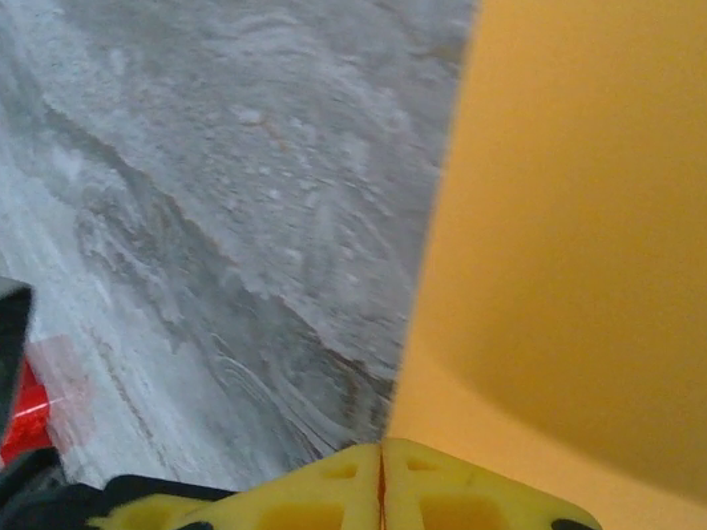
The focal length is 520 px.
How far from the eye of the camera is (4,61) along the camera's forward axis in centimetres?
28.8

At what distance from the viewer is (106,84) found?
0.210 meters

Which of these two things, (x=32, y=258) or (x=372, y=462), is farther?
(x=32, y=258)

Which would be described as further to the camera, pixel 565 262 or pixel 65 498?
pixel 65 498

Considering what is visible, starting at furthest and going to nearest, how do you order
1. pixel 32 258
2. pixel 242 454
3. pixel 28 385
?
pixel 28 385 > pixel 32 258 > pixel 242 454

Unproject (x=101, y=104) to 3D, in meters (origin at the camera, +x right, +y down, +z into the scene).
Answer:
(-0.103, -0.066, 0.217)

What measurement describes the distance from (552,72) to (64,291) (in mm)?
302

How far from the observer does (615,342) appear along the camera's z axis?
0.090m

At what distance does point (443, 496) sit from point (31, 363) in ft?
1.392

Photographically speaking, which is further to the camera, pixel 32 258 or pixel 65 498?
pixel 32 258

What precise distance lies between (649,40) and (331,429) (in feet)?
0.420

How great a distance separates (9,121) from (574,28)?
32.6cm

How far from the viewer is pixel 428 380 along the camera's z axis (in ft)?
0.407

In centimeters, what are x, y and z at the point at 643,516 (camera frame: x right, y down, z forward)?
(5.5, 4.8, 9.4)

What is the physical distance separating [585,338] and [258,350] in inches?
4.42

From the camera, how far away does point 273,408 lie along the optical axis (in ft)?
0.584

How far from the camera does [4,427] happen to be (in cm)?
12.5

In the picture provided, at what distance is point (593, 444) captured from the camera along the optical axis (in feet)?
0.318

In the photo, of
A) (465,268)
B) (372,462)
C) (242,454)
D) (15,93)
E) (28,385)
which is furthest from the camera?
(28,385)

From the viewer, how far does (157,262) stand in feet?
0.701

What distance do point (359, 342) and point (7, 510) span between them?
9.5cm

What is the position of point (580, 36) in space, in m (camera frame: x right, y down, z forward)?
(0.038, -0.038, 0.084)

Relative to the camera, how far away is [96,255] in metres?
0.260
